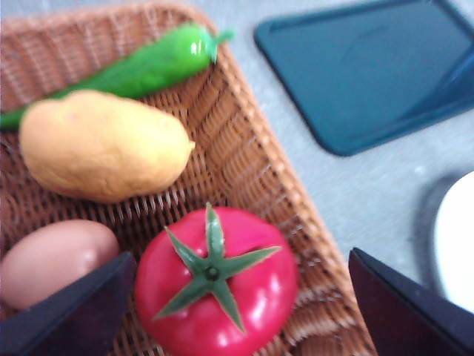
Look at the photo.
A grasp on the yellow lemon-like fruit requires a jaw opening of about 0.062 m.
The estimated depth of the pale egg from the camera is 0.170 m.
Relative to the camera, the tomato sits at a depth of 0.150 m.
